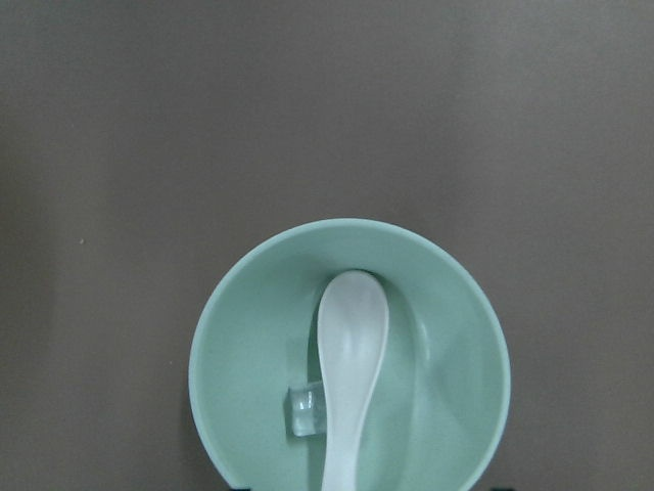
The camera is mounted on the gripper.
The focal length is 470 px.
Q1. How far away from the viewer does point [479, 59] sit?
A1. 0.252 m

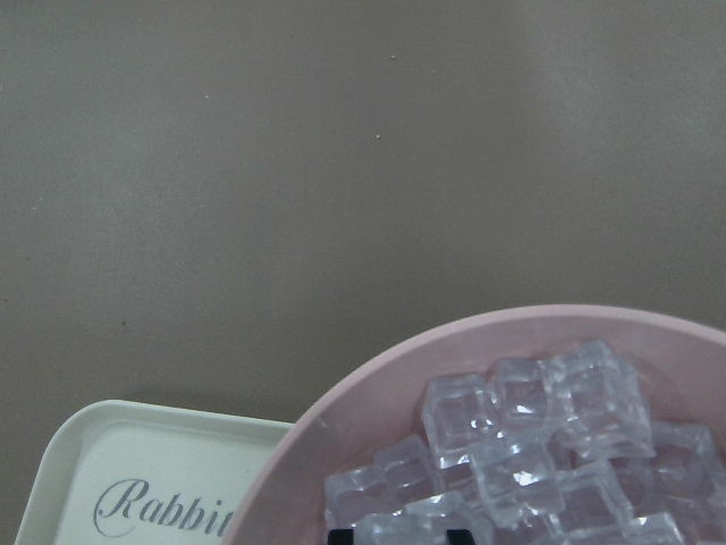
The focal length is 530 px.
Q2. How far away from the viewer does point [20, 288] sit?
A2. 0.322 m

